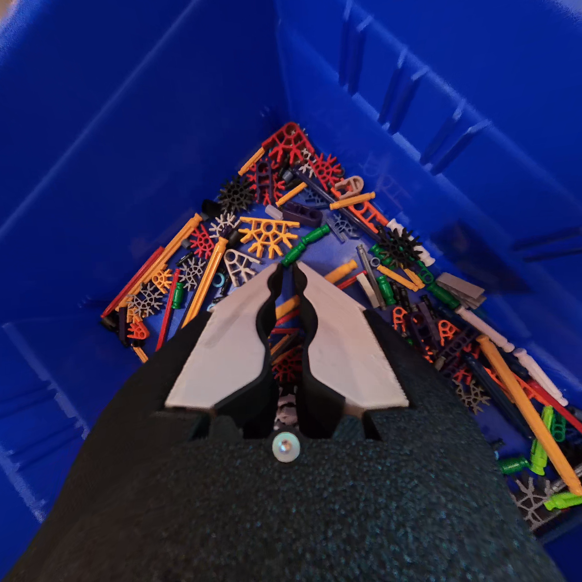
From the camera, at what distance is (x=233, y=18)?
92 mm

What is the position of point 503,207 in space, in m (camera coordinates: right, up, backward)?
(0.071, 0.028, -0.082)

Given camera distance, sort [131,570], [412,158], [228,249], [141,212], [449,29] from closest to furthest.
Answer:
1. [131,570]
2. [449,29]
3. [412,158]
4. [141,212]
5. [228,249]

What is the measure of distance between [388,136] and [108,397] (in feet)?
0.63

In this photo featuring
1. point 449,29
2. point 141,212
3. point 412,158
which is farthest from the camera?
point 141,212

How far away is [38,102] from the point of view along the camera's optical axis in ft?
0.25

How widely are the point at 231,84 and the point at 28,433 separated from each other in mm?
175

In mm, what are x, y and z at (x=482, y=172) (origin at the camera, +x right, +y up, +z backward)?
(62, 39, -79)

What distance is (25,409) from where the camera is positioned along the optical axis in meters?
0.11

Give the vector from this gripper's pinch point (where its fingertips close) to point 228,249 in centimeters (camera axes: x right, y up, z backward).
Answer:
(-4.0, 1.1, -0.4)

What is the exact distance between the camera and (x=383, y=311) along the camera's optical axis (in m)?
0.14

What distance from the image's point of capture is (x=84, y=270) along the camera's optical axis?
13.3 cm

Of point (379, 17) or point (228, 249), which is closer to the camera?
point (379, 17)

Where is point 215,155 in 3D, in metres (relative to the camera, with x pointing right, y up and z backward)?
(-0.041, 0.074, -0.133)

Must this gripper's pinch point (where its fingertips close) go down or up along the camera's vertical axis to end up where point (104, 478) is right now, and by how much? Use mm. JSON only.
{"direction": "down", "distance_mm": 54}

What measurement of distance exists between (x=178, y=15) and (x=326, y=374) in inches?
4.96

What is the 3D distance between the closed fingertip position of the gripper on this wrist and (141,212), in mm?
87

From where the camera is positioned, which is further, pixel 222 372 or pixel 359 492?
pixel 222 372

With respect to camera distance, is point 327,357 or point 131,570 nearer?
point 131,570

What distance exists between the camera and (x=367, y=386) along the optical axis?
0.222ft

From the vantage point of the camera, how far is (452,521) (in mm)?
42

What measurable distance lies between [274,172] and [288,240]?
4.3 centimetres

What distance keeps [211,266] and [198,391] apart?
97 millimetres

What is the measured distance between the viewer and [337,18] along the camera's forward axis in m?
0.08

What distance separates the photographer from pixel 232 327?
0.09 m

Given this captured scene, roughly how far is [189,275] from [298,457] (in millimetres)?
136

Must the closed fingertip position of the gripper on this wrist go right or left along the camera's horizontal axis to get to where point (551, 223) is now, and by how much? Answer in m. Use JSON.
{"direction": "right", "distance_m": 0.078}
